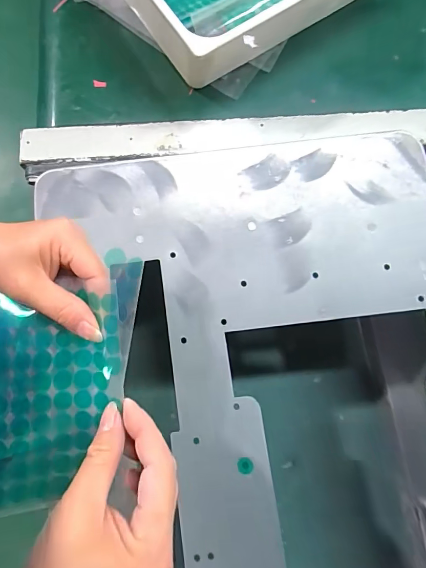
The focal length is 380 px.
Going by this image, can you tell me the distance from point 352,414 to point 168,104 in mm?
413

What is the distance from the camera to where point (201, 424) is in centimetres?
32.3

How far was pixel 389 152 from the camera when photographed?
13.69 inches

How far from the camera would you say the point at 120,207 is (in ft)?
1.021

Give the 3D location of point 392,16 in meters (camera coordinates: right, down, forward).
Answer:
(0.253, -0.382, 0.514)

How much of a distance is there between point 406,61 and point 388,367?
0.389 metres

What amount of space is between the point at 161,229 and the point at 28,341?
0.135 metres

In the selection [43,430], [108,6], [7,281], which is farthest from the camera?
[108,6]

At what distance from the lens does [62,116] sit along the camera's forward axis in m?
0.431

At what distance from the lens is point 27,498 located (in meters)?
0.253

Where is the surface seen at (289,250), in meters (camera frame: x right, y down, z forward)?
(0.061, -0.033, 0.335)

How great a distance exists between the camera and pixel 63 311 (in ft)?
0.760

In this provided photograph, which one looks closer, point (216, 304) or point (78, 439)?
point (78, 439)

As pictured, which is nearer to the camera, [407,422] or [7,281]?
[7,281]

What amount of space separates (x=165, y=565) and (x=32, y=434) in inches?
4.15

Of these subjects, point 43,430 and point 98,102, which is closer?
point 43,430

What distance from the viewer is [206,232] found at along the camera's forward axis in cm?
32.4

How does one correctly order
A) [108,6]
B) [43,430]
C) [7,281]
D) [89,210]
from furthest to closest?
[108,6] → [89,210] → [43,430] → [7,281]

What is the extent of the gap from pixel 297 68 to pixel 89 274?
1.379ft

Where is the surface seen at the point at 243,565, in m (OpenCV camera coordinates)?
(0.016, 0.190, 0.325)

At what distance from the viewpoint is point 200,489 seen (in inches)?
12.79

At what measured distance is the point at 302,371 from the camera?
472mm

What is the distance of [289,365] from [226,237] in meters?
0.202
